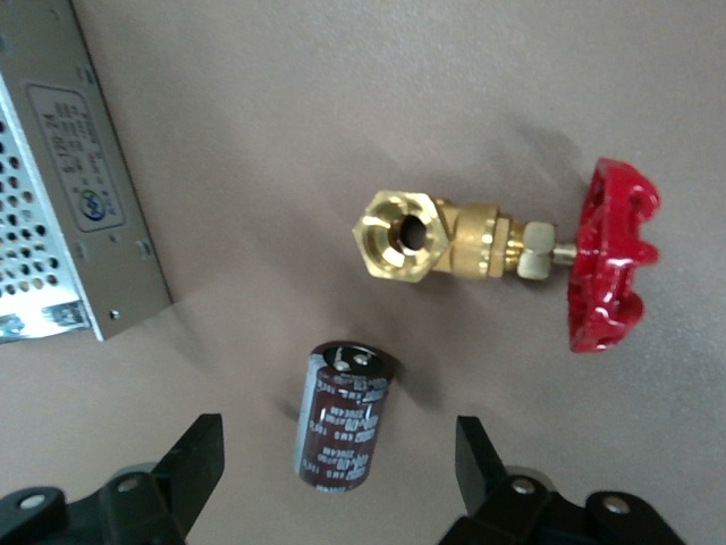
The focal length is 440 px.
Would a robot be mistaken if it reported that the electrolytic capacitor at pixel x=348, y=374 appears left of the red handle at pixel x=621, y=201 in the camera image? no
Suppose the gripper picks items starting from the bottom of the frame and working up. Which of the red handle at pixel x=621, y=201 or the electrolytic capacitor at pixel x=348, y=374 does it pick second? the red handle
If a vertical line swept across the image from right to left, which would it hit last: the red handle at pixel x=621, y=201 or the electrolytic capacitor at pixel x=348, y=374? the electrolytic capacitor
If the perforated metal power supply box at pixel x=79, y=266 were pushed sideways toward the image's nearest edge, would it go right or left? left
